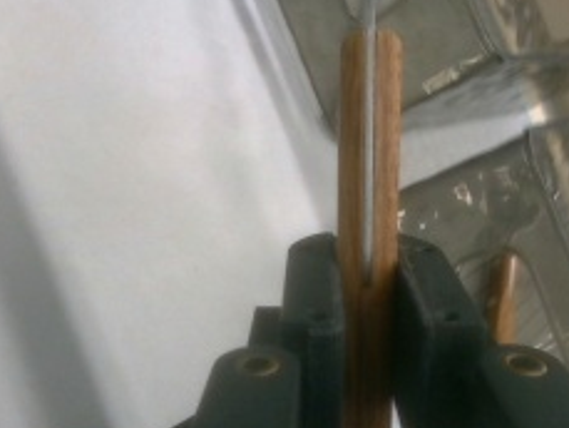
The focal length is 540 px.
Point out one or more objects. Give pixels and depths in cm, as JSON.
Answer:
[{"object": "handle", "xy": [366, 192], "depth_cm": 9.1}]

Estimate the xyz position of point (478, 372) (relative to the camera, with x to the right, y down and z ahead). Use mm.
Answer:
(25, 20, 66)

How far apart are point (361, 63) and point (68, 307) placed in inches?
3.76

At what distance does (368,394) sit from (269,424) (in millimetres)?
31

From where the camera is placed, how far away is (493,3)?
414 mm

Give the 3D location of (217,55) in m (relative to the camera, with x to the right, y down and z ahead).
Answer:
(-0.024, -0.058, 0.203)

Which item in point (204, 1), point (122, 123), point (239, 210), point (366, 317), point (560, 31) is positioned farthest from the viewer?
point (560, 31)

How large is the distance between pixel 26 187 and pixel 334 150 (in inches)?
5.03

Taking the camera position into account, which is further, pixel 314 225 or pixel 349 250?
pixel 314 225

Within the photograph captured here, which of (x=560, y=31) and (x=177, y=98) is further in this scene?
(x=560, y=31)

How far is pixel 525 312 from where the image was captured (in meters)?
0.187

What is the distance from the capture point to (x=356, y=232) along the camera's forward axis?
90 millimetres

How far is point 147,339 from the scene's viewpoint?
0.492 feet

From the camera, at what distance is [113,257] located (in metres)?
0.151

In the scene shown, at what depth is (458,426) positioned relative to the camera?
0.226ft

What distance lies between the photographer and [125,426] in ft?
0.452

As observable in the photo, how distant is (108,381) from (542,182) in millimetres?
145

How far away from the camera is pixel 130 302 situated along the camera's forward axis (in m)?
0.150
